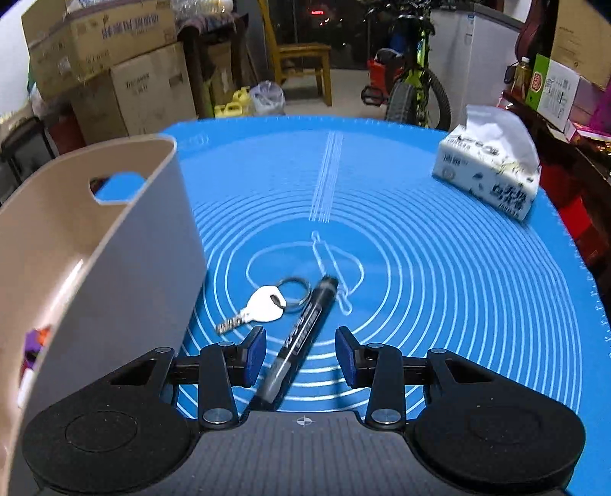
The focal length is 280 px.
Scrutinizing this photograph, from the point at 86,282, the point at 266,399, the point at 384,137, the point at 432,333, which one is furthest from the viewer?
the point at 384,137

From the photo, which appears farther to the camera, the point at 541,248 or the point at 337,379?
the point at 541,248

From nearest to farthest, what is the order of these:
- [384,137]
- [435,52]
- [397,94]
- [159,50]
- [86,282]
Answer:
1. [86,282]
2. [384,137]
3. [397,94]
4. [159,50]
5. [435,52]

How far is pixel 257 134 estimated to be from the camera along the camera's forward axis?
1.363 feet

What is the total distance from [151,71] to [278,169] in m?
0.774

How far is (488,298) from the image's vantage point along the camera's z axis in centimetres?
20.9

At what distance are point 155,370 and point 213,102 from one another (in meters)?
1.479

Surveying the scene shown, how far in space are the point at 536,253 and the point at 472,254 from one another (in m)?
0.093

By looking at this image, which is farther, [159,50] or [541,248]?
[159,50]

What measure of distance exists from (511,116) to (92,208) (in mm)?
483

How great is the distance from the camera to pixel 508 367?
168 mm

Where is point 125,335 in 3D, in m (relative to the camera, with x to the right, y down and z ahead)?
(-0.090, 0.033, 0.119)

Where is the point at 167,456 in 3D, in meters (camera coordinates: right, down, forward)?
(-0.026, 0.036, 0.041)

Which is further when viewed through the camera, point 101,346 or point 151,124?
point 151,124

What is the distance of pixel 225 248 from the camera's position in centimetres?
25.9

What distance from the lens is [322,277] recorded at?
0.232m

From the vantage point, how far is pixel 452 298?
0.212 metres

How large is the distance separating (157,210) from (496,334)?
0.253m

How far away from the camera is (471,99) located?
972 mm

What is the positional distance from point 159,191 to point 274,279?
0.122m

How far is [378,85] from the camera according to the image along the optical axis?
1680 millimetres

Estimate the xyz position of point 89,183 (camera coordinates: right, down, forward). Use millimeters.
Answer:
(-206, -82, 206)

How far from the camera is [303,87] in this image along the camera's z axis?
6.681 feet
